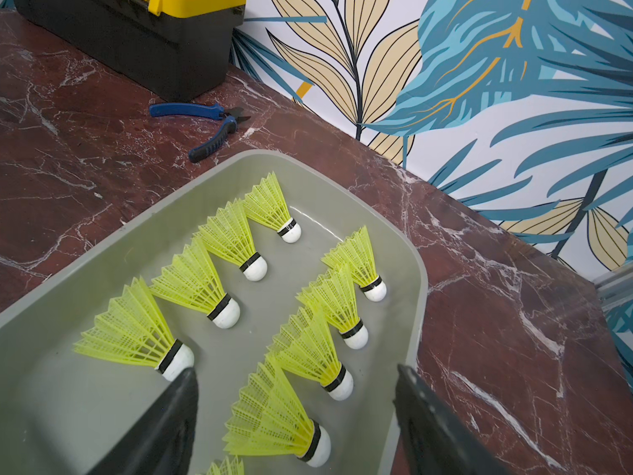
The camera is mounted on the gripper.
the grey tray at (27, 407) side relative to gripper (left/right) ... left
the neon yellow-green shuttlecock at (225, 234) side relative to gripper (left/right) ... left
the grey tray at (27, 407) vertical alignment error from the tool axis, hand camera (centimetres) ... 10.8 down
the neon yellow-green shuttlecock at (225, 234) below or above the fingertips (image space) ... above
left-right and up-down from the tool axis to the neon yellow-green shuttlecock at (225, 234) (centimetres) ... 7.3 left and 5.2 down
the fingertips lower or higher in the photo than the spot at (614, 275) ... lower
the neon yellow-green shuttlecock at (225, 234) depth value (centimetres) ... 28.5
